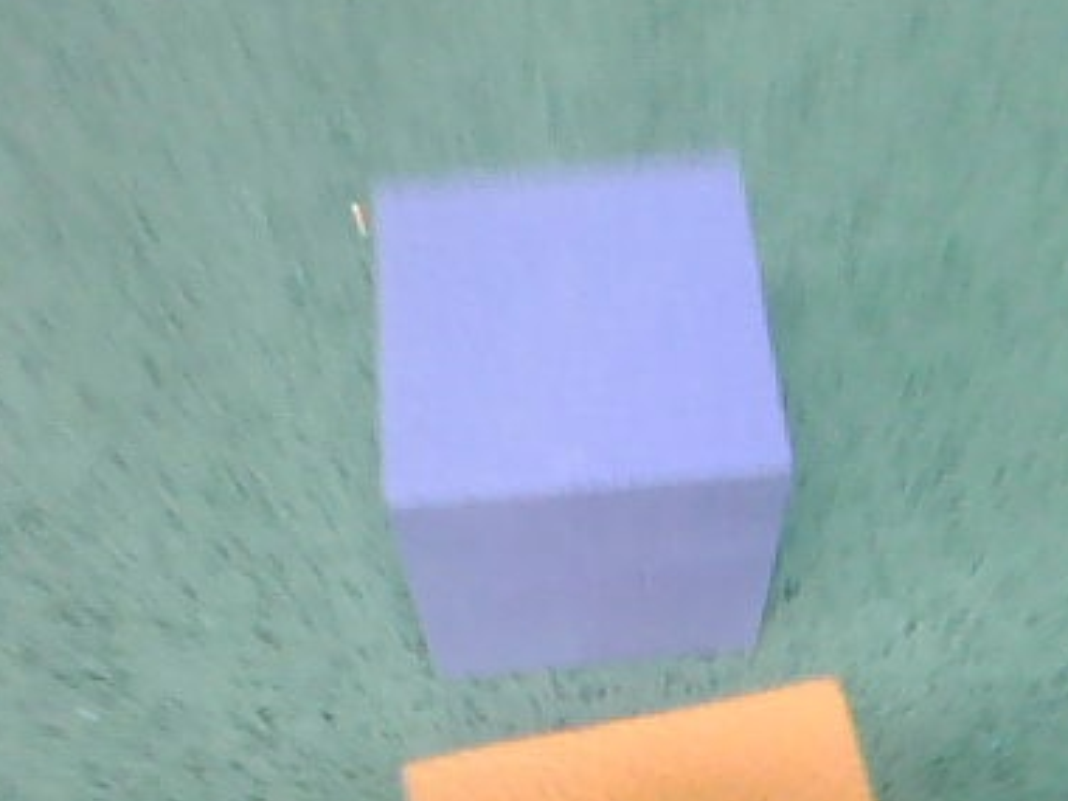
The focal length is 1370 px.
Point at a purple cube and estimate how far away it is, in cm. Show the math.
Position in the image: (583, 411)
Opposite edges: (384, 432), (779, 398)
Size in the image = √((779 − 384)² + (432 − 398)²) = 396 px
Physical size ≈ 5.9 cm
Distance from the camera = focal length × physical size / size in the image = 1370 × 5.9 / 396 = 20.4 cm
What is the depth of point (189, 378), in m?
0.28
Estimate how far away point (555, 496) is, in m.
0.20
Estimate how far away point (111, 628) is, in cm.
25.7
